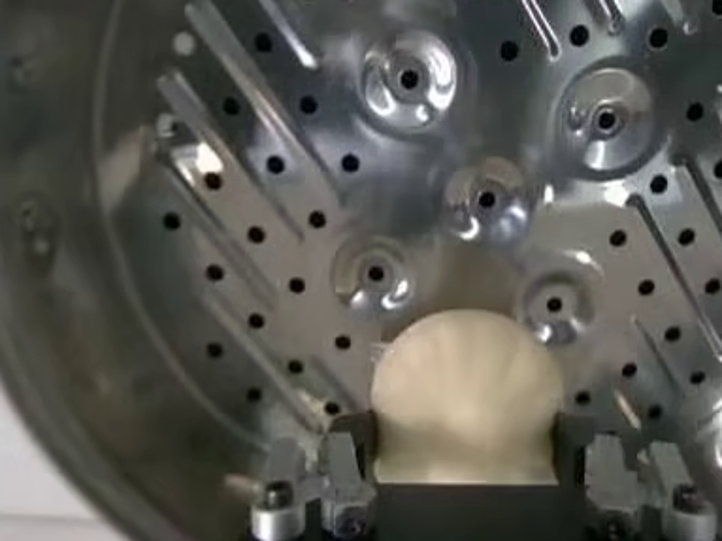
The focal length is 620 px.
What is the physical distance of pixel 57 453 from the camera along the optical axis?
212mm

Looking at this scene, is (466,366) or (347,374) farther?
(347,374)

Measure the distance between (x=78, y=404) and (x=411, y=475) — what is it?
4.52 inches

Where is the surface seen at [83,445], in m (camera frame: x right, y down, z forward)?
(-0.091, 0.058, 0.214)

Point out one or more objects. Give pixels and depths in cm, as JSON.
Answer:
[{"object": "steamer tray", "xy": [653, 215], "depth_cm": 23.8}, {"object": "baozi", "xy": [462, 393], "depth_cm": 21.6}]

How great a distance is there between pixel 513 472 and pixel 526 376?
0.112ft

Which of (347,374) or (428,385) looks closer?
(428,385)

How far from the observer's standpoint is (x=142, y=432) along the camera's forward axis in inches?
9.22

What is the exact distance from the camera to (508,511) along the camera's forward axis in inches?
5.82

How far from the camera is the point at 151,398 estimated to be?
9.06 inches

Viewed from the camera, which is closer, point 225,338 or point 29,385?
point 29,385

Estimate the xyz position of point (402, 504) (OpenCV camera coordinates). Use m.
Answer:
(0.011, 0.059, 0.156)

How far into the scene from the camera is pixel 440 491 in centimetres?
16.0

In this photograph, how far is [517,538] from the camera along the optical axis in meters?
0.14

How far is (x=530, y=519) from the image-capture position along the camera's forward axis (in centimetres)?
14.5

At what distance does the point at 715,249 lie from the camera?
0.778 feet

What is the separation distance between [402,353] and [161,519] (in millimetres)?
101
